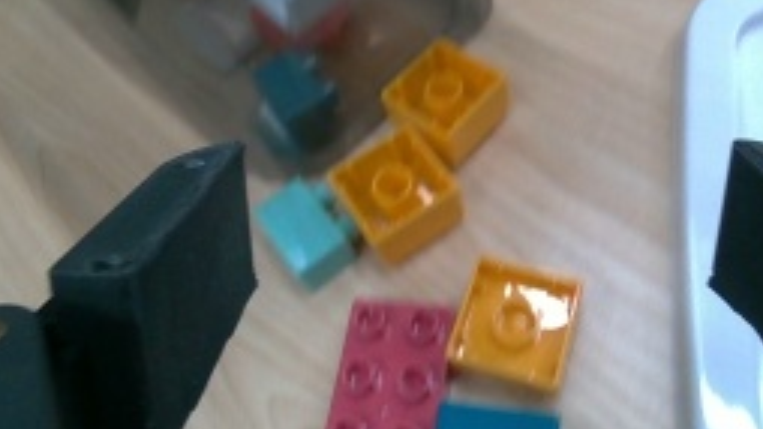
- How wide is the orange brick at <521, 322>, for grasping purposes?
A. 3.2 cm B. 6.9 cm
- A. 3.2 cm
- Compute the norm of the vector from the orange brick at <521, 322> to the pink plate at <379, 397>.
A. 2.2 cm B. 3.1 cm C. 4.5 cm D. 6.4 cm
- C. 4.5 cm
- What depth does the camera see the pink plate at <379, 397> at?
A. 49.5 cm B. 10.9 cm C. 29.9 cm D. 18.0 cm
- D. 18.0 cm
